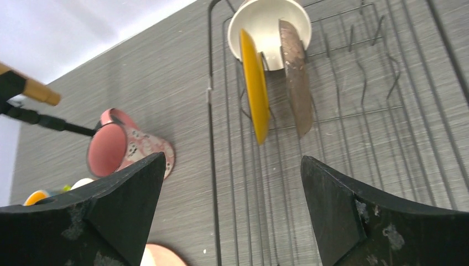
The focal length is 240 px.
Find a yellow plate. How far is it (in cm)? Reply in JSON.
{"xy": [253, 66], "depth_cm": 25.2}
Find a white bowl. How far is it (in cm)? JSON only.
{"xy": [259, 13], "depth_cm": 31.5}
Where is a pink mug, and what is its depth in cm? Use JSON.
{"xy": [121, 145], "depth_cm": 35.8}
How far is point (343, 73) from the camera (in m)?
0.363
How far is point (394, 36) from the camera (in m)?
0.346
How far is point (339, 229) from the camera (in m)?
0.095
